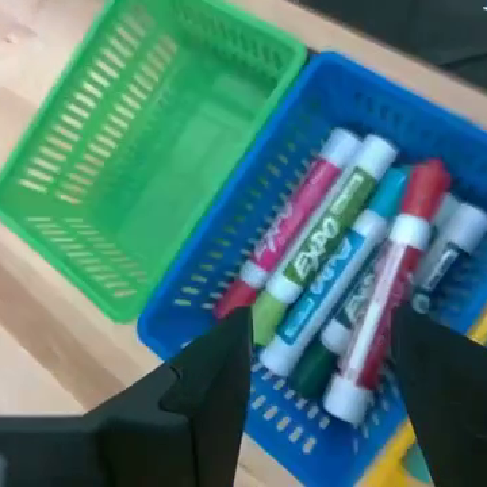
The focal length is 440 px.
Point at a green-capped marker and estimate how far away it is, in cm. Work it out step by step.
Location: (294, 276)
Endpoints: (306, 232), (333, 250)
Apparent span = √((333 − 306)² + (250 − 232)²) = 32 px
Actual span ≈ 1.6 cm
Depth = focal length × actual span ÷ apparent span = 440 × 1.6 ÷ 32 = 22.0 cm
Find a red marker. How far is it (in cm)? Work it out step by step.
Location: (353, 380)
Endpoints: (340, 419), (439, 160)
Apparent span = √((439 − 340)² + (419 − 160)²) = 277 px
Actual span ≈ 12.0 cm
Depth = focal length × actual span ÷ apparent span = 440 × 12.0 ÷ 277 = 19.1 cm
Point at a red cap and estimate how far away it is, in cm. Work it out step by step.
Location: (429, 184)
Endpoints: (419, 216), (436, 160)
Apparent span = √((436 − 419)² + (216 − 160)²) = 59 px
Actual span ≈ 2.7 cm
Depth = focal length × actual span ÷ apparent span = 440 × 2.7 ÷ 59 = 20.1 cm
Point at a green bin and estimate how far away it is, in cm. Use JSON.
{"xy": [179, 75], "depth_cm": 26.9}
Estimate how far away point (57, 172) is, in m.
0.250
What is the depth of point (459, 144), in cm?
17.8
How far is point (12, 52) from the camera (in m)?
0.312
